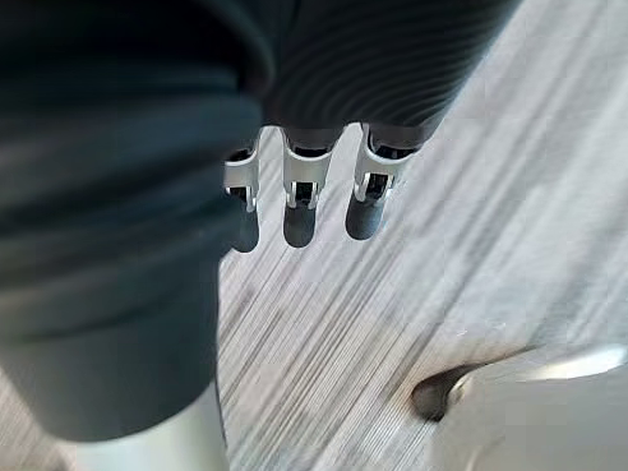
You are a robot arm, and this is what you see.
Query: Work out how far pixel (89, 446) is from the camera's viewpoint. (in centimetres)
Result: 6.0 centimeters
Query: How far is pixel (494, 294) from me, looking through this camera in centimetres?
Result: 51.8 centimeters
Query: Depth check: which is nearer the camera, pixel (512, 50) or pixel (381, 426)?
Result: pixel (381, 426)
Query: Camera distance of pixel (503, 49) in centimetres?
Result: 59.1 centimeters
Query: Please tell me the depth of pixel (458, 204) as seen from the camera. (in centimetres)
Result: 55.6 centimeters
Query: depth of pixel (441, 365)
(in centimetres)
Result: 51.0 centimeters
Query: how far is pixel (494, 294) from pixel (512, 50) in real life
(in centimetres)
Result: 33.6 centimeters
